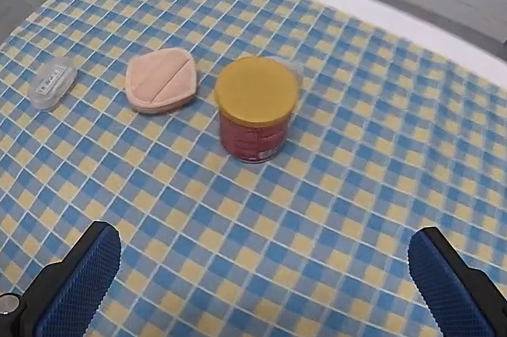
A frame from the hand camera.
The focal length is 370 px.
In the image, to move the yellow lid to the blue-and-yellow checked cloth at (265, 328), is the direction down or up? down
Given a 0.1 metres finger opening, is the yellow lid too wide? no
